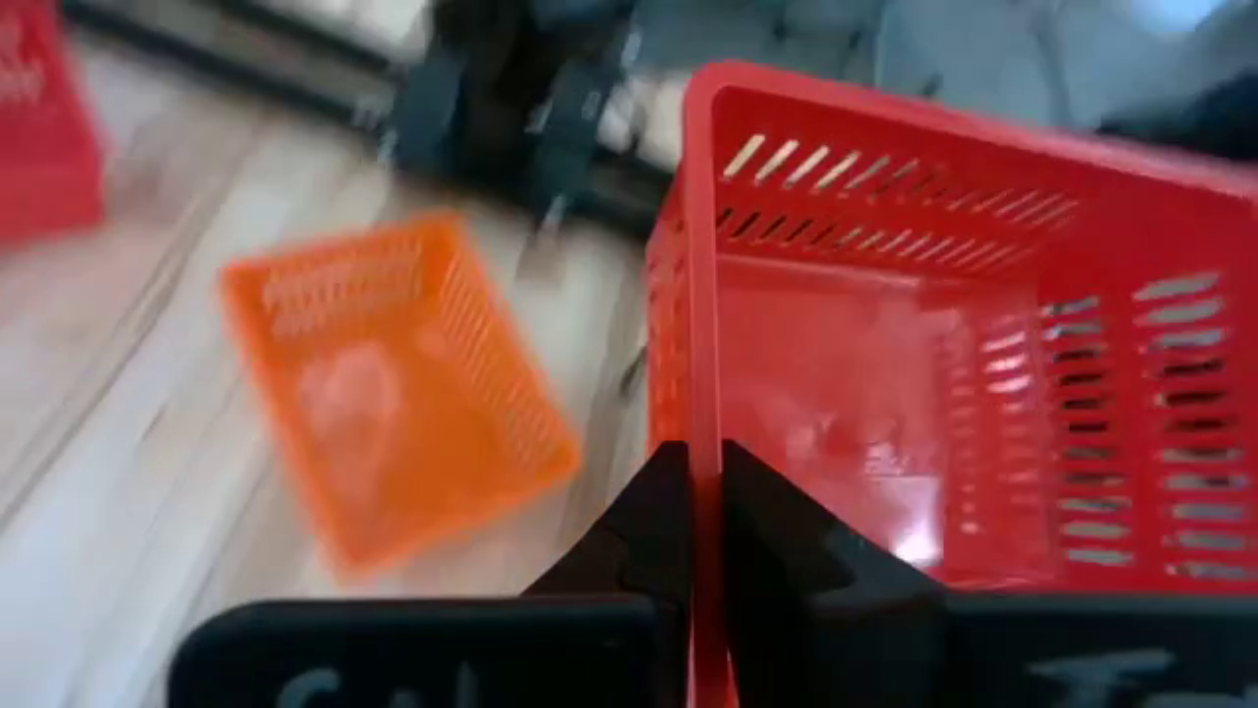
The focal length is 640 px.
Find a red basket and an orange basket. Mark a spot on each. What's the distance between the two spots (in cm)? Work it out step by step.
Red basket: pixel (954, 288), depth ~ 20.0 cm
Orange basket: pixel (425, 435), depth ~ 33.1 cm
Offset in the image plane ~ 21.9 cm
Depth offset = 33.1 - 20.0 = 13.1 cm
Total distance = sqrt(offset in the image plane**2 + depth offset**2) = sqrt(21.9**2 + 13.1**2) = 25.5 cm
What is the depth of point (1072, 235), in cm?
17.4
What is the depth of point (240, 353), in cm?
32.0
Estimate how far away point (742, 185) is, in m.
0.150
